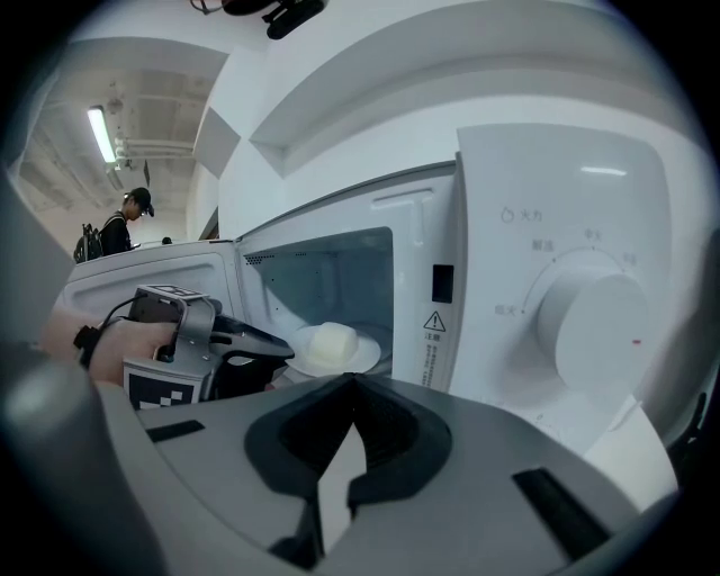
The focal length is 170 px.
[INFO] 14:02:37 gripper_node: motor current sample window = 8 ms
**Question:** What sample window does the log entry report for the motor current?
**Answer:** 8 ms

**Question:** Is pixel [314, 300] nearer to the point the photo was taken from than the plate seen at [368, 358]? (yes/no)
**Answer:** no

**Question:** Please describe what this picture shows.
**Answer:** A fisheye view shows an open white microwave with a plate holding a pale item inside, a hand-held gripper device reaching towards it, and a person in a dark cap in the background.

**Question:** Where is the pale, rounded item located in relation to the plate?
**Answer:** The pale, rounded item is resting on the plate.

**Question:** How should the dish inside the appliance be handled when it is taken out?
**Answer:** Keep it level and grip the rim securely.

